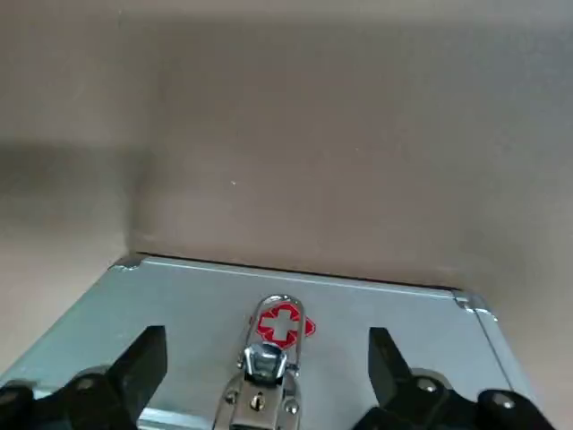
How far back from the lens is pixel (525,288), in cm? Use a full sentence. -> In this image, the depth of pixel (525,288) is roughly 22.3 cm.
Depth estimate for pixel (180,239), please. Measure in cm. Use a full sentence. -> The camera sees pixel (180,239) at a depth of 24.3 cm.
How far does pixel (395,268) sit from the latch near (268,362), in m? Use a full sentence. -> The segment joining the latch near (268,362) and pixel (395,268) has a length of 0.115 m.
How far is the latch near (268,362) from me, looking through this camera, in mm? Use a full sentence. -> The camera sees the latch near (268,362) at a depth of 153 mm.
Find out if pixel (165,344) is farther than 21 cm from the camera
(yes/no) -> no
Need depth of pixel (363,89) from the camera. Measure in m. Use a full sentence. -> Measured from the camera, pixel (363,89) is 0.181 m away.
